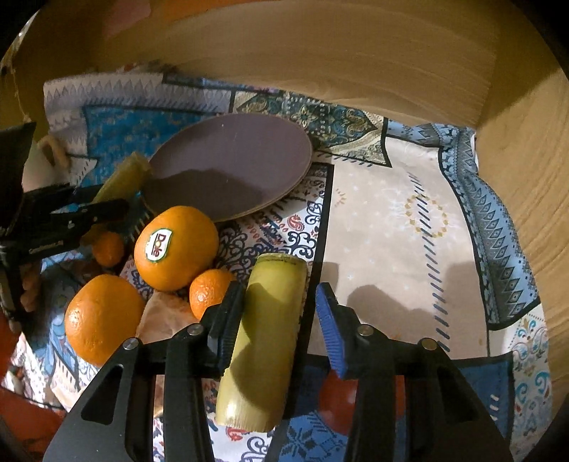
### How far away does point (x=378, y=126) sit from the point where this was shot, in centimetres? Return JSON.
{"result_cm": 25}

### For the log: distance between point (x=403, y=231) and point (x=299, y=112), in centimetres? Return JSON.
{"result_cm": 23}

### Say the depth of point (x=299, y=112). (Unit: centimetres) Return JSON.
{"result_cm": 29}

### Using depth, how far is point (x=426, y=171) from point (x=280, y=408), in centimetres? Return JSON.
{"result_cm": 31}

